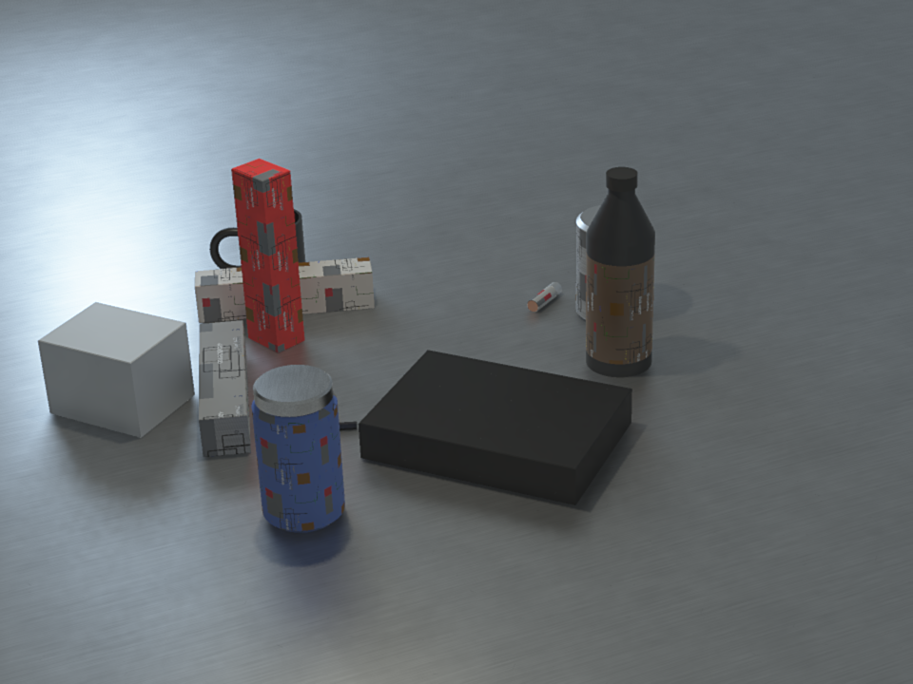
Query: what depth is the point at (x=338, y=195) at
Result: 208 centimeters
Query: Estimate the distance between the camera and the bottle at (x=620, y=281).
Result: 161 centimeters
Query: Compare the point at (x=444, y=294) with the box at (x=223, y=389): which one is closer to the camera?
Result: the box at (x=223, y=389)
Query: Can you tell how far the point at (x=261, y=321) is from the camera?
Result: 173 centimeters
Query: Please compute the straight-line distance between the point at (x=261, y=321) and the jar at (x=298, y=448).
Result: 35 centimeters
